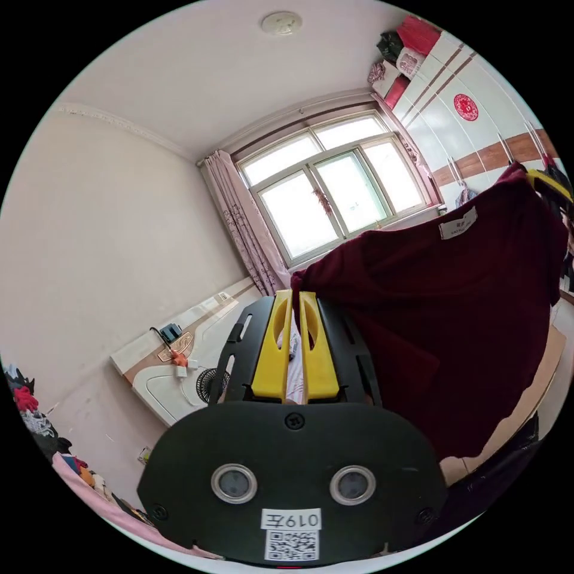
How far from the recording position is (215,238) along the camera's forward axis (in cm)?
200.3

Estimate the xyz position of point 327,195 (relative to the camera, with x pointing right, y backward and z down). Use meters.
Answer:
(0.579, -2.307, -1.462)

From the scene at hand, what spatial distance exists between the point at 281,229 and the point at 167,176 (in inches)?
71.73

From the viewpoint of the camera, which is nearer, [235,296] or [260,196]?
[235,296]

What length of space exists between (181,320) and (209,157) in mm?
2334

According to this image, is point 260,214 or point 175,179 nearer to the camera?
point 175,179

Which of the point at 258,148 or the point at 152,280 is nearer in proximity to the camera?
the point at 152,280

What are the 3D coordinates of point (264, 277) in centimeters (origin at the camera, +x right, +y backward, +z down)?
(-35.9, -239.4, -19.6)

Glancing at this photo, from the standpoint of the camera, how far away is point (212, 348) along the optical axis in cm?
121.7

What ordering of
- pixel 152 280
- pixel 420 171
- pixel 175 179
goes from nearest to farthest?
1. pixel 152 280
2. pixel 175 179
3. pixel 420 171

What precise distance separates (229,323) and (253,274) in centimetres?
102.2

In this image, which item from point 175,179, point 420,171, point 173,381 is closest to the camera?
point 173,381

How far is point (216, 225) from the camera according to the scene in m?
2.102

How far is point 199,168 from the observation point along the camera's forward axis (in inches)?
78.49

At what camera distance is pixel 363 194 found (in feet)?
7.421

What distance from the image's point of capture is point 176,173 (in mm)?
1517

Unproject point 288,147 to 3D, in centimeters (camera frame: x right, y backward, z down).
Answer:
(-1.8, -212.3, -229.5)

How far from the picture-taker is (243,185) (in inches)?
82.18

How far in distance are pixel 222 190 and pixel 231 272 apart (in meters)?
1.224

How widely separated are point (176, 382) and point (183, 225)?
1.520 meters

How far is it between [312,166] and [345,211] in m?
0.877

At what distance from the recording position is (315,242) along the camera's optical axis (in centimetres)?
263.8

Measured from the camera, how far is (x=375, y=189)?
220.5cm
